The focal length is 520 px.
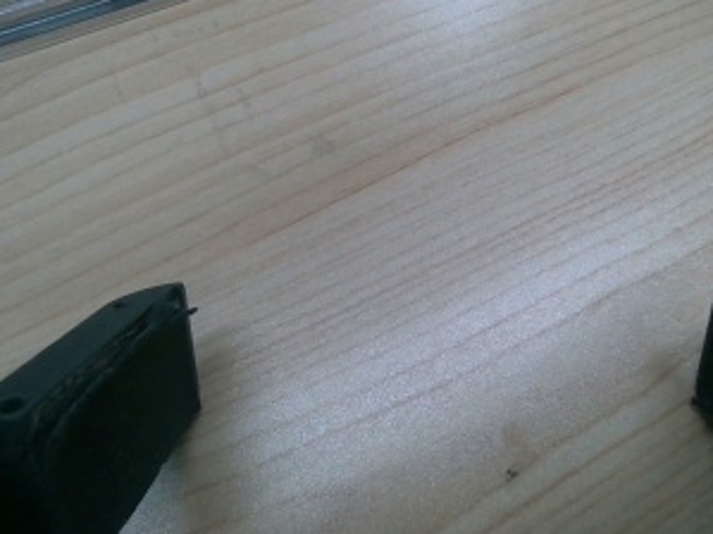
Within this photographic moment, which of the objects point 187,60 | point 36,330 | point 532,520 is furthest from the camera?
point 187,60

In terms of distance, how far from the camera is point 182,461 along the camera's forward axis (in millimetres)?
94

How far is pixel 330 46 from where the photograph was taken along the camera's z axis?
0.139 m

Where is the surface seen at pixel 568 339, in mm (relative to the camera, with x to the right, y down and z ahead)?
(41, 14, 98)

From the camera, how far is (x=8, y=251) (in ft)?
0.384

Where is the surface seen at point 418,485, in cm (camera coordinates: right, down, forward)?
(1.1, 3.8, 8.9)

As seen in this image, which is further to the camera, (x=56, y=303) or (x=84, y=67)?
(x=84, y=67)

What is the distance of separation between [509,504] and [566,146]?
8.0cm

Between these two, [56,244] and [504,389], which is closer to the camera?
[504,389]

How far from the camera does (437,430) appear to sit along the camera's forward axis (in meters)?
0.093

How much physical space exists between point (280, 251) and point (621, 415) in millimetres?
74

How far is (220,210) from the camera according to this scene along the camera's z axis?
11.8 cm

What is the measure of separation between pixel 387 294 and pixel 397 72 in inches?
2.46

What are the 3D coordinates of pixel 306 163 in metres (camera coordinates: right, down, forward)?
(-0.011, -0.024, 0.122)

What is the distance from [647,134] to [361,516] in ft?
0.347

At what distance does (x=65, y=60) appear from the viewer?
142 mm

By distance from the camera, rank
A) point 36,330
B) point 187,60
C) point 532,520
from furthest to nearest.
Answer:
point 187,60, point 36,330, point 532,520

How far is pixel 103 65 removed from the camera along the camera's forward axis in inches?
5.54

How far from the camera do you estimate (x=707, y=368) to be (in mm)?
82

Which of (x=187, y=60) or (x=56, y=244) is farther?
(x=187, y=60)

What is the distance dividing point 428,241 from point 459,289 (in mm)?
13

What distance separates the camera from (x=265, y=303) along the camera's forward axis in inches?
4.20

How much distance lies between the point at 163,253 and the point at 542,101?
9.6cm
